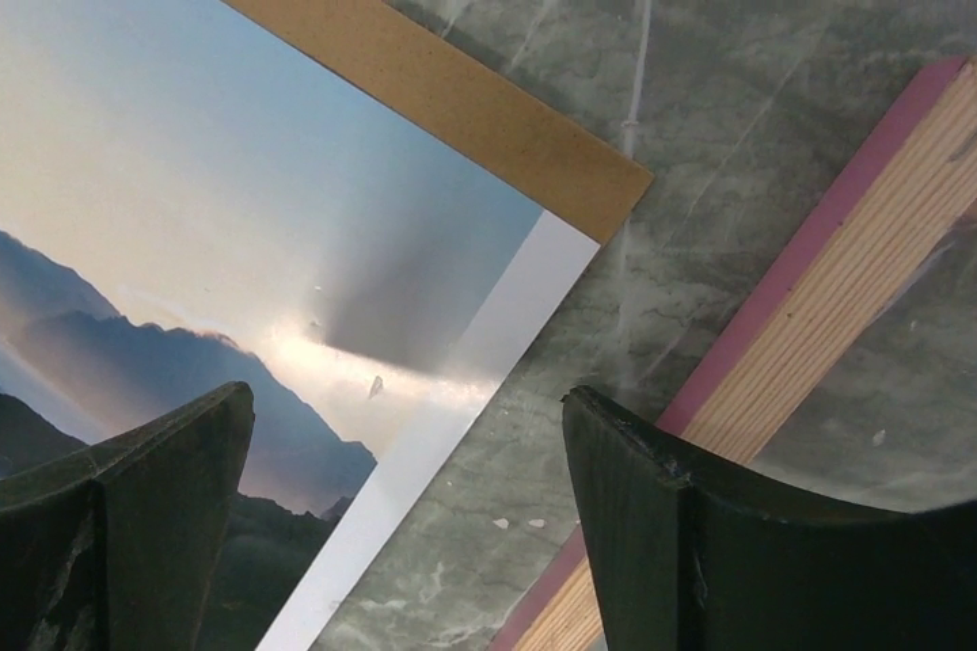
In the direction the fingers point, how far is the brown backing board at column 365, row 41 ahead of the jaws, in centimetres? approximately 6.1cm
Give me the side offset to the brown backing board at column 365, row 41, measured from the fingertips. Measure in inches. 0.4in left
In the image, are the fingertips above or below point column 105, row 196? below
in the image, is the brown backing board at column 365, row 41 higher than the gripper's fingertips yes
